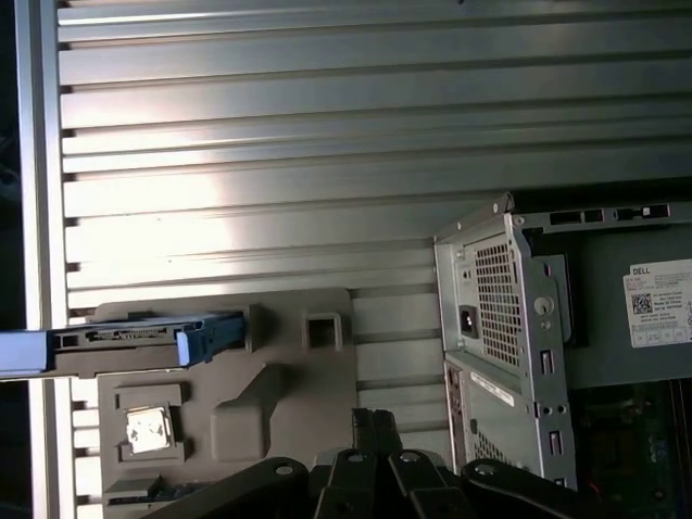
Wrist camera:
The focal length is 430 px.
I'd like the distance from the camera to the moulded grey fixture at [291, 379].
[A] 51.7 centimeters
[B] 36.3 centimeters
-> B
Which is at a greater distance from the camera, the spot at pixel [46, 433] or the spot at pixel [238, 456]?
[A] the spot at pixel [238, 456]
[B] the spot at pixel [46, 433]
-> B
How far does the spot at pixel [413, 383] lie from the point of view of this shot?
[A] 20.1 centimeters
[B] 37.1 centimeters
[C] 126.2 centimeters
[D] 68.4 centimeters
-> B
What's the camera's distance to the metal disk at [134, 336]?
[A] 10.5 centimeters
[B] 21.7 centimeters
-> B
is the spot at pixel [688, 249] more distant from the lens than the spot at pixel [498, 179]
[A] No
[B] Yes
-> A
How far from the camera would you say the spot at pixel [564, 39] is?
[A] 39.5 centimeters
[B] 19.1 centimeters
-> A
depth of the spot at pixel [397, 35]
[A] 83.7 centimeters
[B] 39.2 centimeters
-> B
